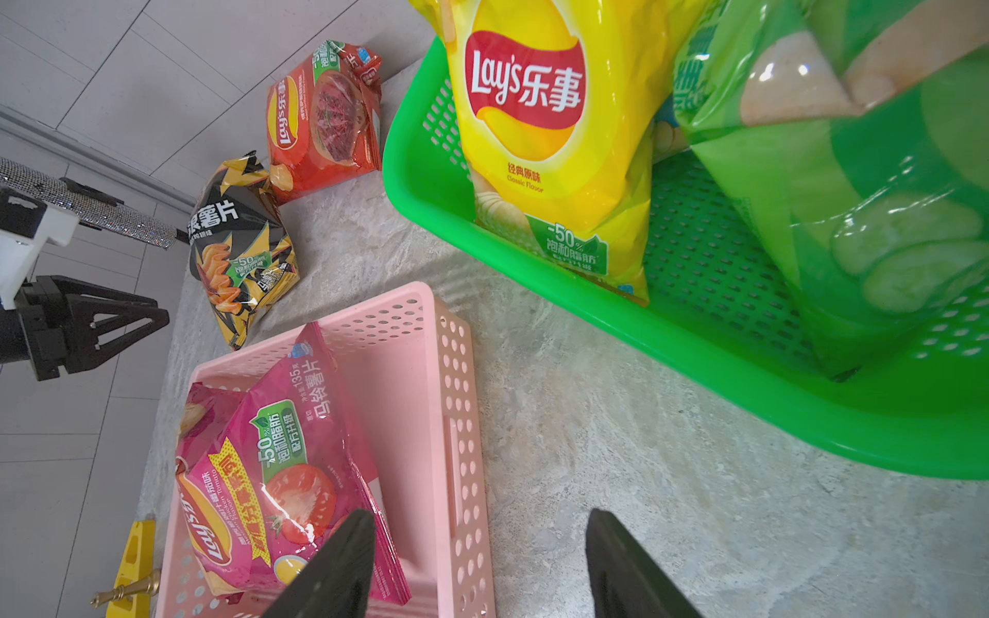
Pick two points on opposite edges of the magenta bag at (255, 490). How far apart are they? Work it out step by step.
Actual size ≈ 17.0 cm
Opposite edges: (182, 511), (372, 459)
Size in the image = √((372 - 182)² + (511 - 459)²) = 197 px
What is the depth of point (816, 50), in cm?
10.0
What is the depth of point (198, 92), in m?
0.498
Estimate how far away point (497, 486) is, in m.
0.281
